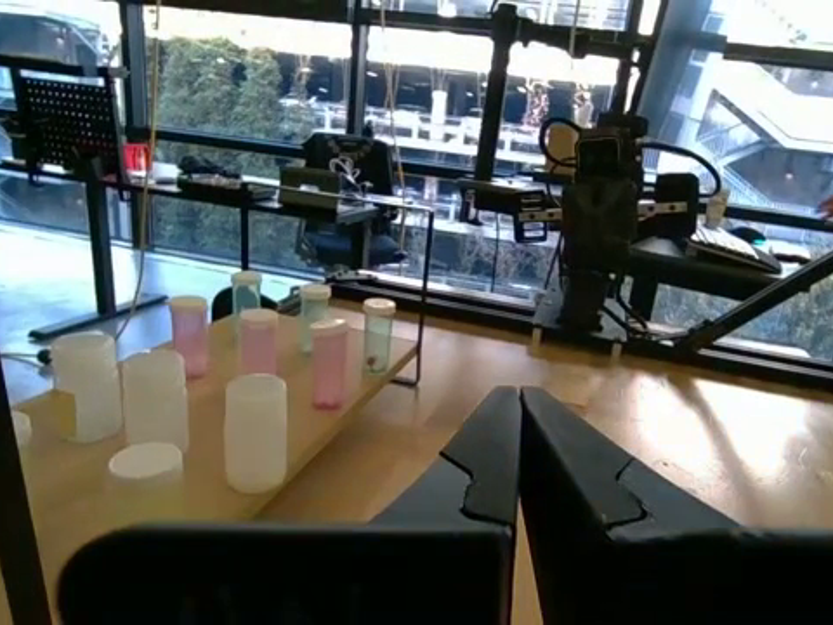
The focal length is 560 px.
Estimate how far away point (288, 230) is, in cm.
341.1
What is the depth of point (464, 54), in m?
3.238
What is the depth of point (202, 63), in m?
3.451
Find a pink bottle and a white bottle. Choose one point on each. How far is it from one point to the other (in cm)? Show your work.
Pink bottle: pixel (330, 330), depth: about 39.9 cm
White bottle: pixel (252, 393), depth: about 31.0 cm
Difference across the image: about 3.9 cm
Depth difference = 39.9 - 31.0 = 8.9 cm
Total distance = sqrt(difference across the image^2 + depth difference^2) = sqrt(3.9^2 + 8.9^2) = 9.7 cm
